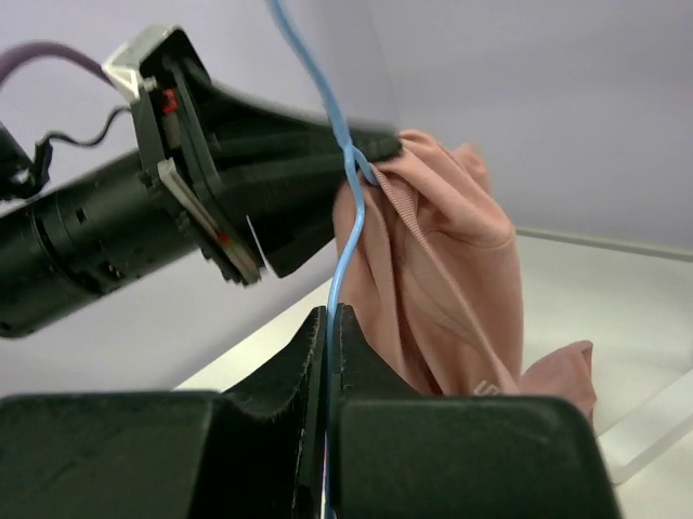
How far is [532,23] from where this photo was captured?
1.865 ft

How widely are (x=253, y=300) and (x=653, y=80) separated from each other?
2.067 ft

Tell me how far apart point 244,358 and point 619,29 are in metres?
0.66

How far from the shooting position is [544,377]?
388 mm

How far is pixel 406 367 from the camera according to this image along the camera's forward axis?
208 millimetres

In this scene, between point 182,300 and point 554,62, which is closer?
point 554,62

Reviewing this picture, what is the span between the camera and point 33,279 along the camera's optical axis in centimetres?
19.3

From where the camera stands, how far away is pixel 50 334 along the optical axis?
55.8 centimetres

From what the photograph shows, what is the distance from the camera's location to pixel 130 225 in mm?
194

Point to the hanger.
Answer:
(358, 205)

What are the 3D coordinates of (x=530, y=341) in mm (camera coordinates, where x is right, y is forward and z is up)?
(214, 503, -93)

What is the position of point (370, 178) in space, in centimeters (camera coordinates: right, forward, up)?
(0.9, 18.3, 3.6)

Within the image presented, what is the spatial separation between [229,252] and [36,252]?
0.284 ft

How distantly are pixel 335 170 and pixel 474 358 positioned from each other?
0.377ft

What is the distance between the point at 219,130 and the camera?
20.8 cm

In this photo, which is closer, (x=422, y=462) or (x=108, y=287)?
(x=422, y=462)

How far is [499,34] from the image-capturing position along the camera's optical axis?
1.997 ft

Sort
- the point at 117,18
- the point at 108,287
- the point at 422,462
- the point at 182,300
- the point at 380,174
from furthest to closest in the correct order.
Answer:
1. the point at 182,300
2. the point at 117,18
3. the point at 108,287
4. the point at 380,174
5. the point at 422,462
